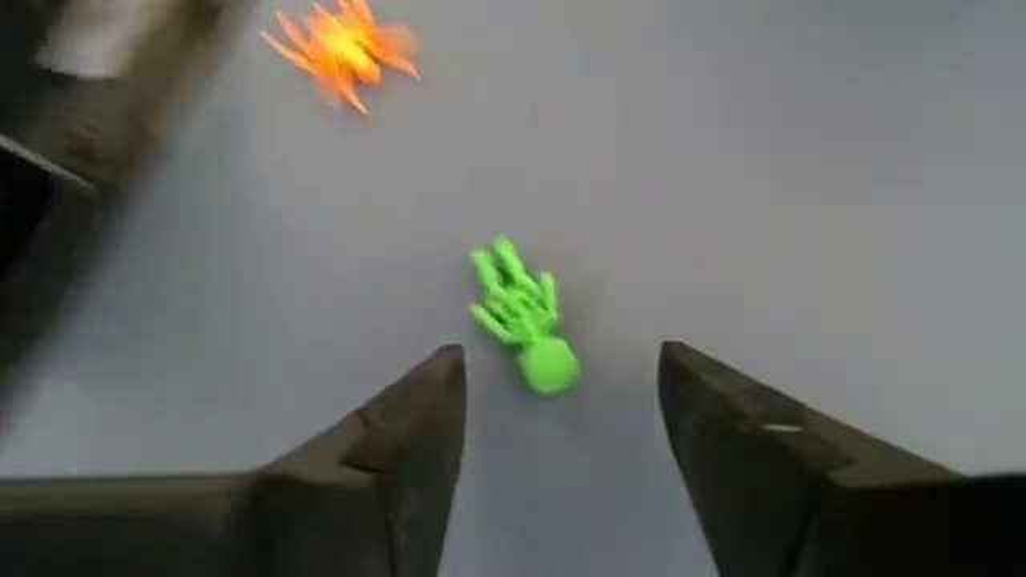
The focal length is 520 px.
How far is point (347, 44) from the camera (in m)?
0.138
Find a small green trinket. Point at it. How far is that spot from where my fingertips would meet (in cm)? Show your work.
Where the fingertips would meet: at (562, 374), depth ≈ 10.9 cm
Small green trinket: at (521, 314), depth ≈ 12.0 cm
Ahead = object depth - fingertip depth = 12.0 - 10.9 = 1.1 cm
Right of the fingertips ≈ -0.8 cm
Down from the fingertips ≈ -1.2 cm
Total distance = √(ahead² + right² + down²) = √(1.1² + (-0.8)² + (-1.2)²) = 1.8 cm
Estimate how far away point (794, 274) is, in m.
0.132
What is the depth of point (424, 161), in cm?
13.5
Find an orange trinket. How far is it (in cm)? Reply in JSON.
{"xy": [345, 44], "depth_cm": 13.8}
